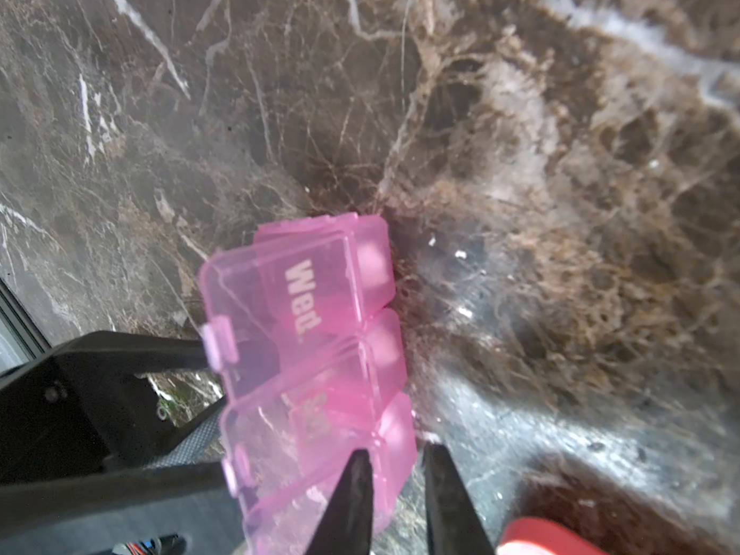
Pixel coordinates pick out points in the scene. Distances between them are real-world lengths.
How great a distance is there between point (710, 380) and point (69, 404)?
0.206m

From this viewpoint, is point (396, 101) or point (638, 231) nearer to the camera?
point (638, 231)

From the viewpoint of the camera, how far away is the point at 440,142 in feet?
0.308

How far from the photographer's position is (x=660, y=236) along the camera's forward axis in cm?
7.2

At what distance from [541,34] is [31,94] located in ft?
0.962

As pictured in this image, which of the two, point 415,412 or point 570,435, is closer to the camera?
point 570,435

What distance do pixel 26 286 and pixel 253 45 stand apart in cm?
36.1

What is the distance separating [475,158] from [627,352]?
5.8 centimetres

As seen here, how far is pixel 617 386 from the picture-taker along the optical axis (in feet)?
0.280

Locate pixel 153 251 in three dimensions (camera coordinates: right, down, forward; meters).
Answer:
(-0.113, -0.014, 0.199)

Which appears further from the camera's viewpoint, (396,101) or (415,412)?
(415,412)

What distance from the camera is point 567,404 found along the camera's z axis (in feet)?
0.308

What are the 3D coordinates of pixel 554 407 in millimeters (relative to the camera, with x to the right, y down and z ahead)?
(51, 33, 96)

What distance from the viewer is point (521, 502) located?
11.1 centimetres

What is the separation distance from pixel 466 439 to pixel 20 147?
1.109ft

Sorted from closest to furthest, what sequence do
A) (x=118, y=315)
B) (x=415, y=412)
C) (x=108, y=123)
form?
(x=415, y=412)
(x=108, y=123)
(x=118, y=315)

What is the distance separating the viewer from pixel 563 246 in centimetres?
8.4

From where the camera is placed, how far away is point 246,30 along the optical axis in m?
0.121

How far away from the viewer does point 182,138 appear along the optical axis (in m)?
0.157

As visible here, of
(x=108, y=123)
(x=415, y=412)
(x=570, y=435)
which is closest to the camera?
(x=570, y=435)

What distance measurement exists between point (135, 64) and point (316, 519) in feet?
0.599

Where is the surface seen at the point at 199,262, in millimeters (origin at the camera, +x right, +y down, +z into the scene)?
(-80, -7, 176)

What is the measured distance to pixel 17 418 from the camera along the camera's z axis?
0.424 ft
